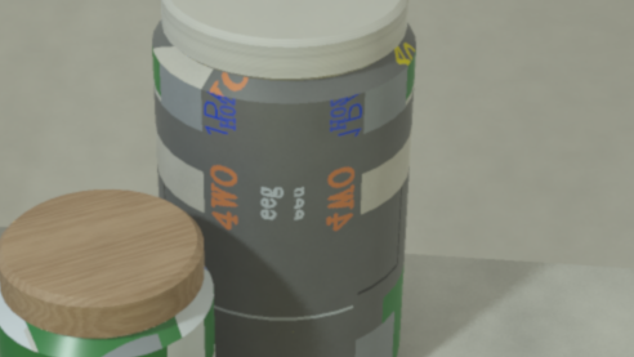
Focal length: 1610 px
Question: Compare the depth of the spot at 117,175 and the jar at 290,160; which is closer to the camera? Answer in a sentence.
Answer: Of the spot at 117,175 and the jar at 290,160, the lower depth value goes to the jar at 290,160.

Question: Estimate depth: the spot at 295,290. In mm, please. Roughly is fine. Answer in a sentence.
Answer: As far as I can tell, the spot at 295,290 is 550 millimetres from the camera.

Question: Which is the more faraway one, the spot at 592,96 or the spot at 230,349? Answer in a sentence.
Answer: Between the spot at 592,96 and the spot at 230,349, the more distant from the lens is the spot at 592,96.

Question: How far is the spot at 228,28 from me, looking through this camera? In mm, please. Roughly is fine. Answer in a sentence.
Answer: The spot at 228,28 sits 510 millimetres from the camera.

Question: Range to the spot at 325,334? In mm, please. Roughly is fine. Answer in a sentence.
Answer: From the viewpoint of this photo, the spot at 325,334 is 563 millimetres away.

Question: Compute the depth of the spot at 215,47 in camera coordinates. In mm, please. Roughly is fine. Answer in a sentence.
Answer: In this image, the depth of the spot at 215,47 is roughly 511 millimetres.

